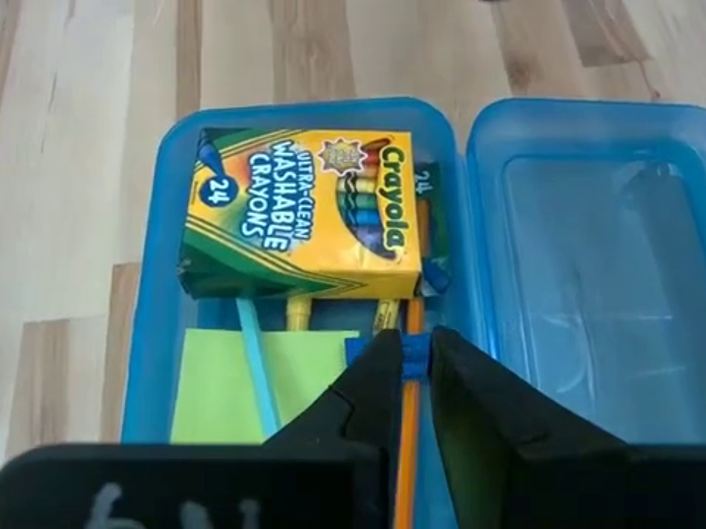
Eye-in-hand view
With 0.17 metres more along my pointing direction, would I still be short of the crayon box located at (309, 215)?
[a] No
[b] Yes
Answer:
a
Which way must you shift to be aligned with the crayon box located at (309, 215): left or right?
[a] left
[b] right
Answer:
a
